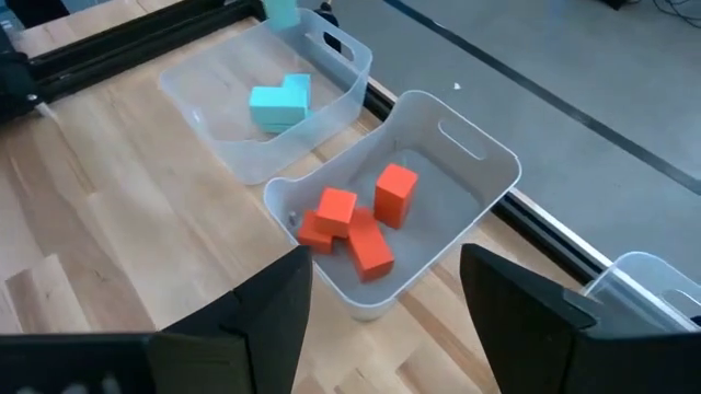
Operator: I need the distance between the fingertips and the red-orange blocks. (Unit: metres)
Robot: 0.224 m away.
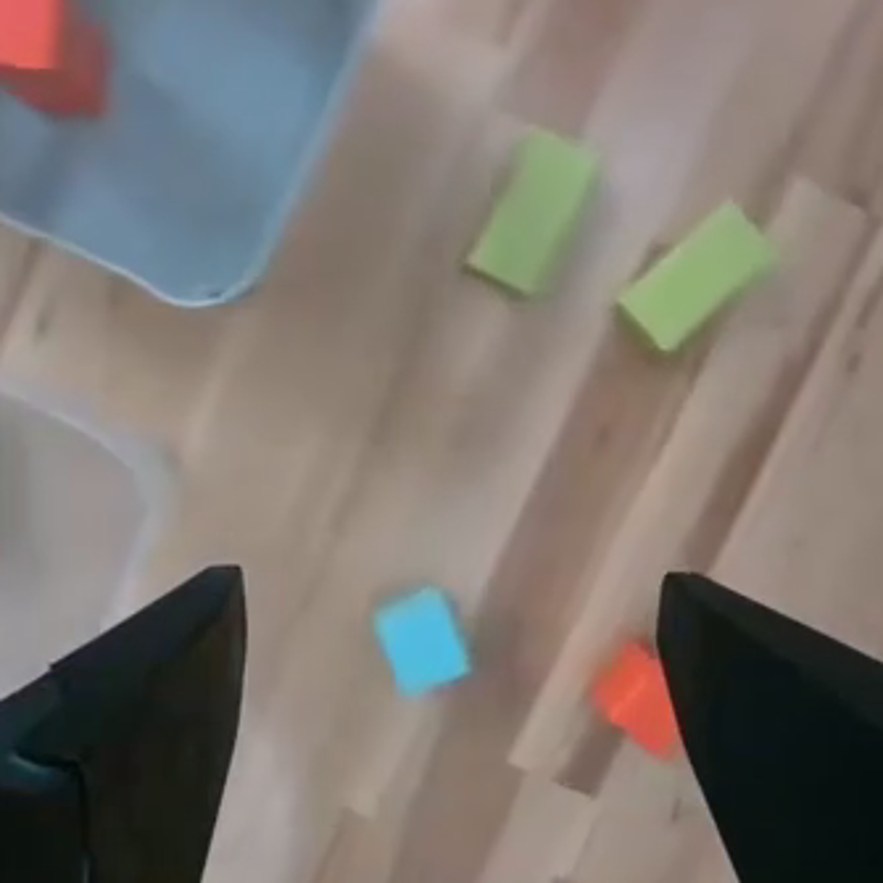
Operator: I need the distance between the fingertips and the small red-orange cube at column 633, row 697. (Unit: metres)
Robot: 0.258 m away.
